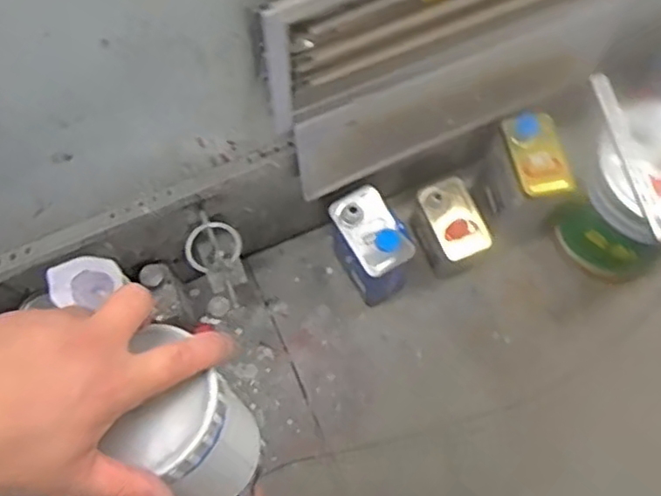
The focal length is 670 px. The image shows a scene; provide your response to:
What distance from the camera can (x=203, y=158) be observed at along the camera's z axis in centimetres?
111.0

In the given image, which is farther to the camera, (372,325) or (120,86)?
(372,325)

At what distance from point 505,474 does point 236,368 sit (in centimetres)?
62.8

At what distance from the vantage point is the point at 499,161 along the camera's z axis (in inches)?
55.98

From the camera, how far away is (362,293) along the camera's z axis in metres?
1.541

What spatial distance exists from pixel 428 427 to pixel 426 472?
0.094 m

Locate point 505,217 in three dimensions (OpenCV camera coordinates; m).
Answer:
(0.389, -0.069, 1.492)

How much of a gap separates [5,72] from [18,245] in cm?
42.3

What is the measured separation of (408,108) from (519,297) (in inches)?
23.16

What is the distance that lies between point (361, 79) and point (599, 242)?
65.7 cm

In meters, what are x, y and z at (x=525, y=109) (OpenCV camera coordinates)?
(0.390, -0.277, 1.342)

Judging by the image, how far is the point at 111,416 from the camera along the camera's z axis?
14.04 inches

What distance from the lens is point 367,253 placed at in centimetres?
131.7

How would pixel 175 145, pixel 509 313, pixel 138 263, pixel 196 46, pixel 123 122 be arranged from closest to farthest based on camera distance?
pixel 196 46
pixel 123 122
pixel 175 145
pixel 138 263
pixel 509 313

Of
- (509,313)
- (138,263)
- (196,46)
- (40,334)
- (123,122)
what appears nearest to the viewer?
(40,334)

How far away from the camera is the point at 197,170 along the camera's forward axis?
1141 mm

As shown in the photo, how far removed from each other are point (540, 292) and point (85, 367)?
132.8cm

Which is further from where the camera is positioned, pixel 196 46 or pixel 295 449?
pixel 295 449

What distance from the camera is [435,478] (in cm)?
142.5

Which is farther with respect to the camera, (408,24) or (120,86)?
(408,24)

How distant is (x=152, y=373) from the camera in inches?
14.60

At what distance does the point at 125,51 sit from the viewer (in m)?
0.801

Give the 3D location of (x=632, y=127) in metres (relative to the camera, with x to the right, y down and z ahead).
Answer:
(0.585, -0.234, 1.299)
